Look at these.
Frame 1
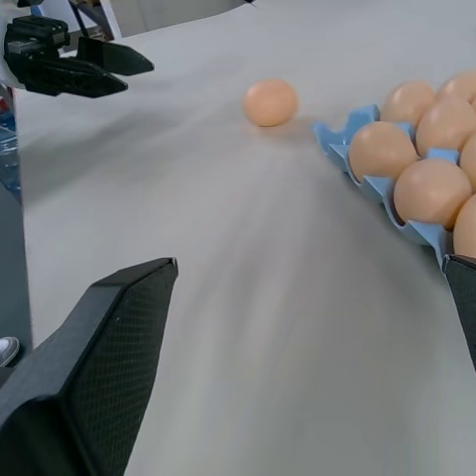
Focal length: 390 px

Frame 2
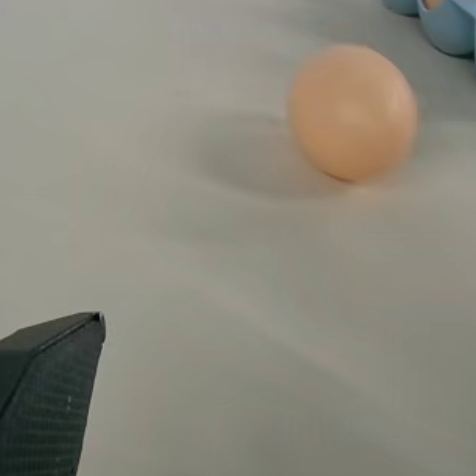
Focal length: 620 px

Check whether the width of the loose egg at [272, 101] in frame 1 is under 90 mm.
yes

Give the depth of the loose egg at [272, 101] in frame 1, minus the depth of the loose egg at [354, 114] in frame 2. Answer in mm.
149

